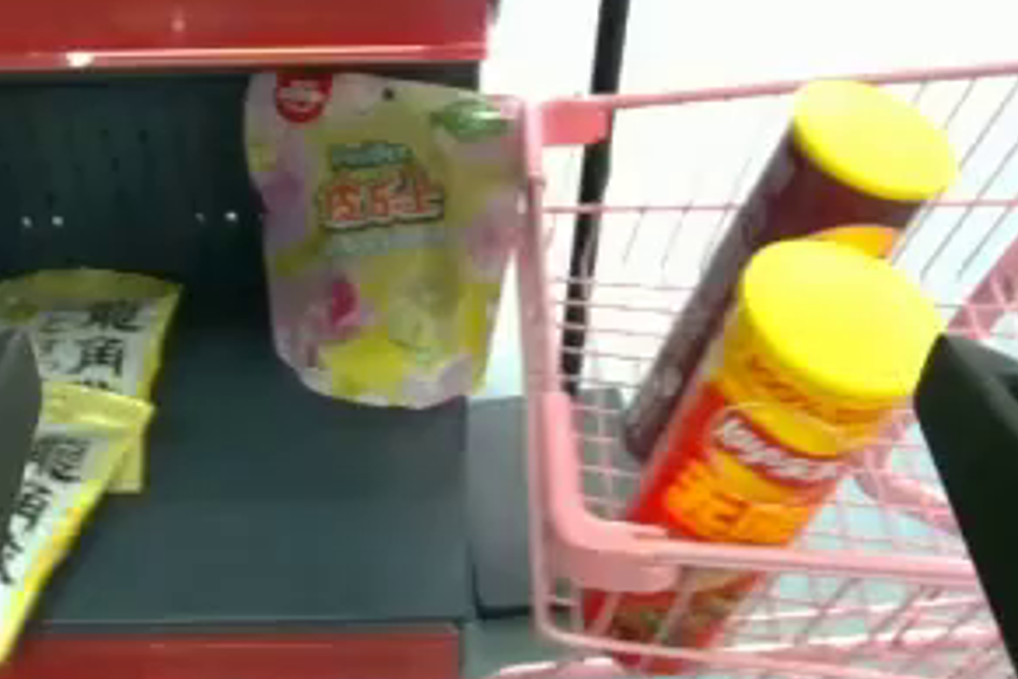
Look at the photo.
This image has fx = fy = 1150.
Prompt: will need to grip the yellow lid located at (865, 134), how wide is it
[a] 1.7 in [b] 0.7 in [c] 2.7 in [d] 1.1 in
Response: [c]

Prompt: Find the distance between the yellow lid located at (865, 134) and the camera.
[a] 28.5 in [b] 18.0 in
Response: [b]

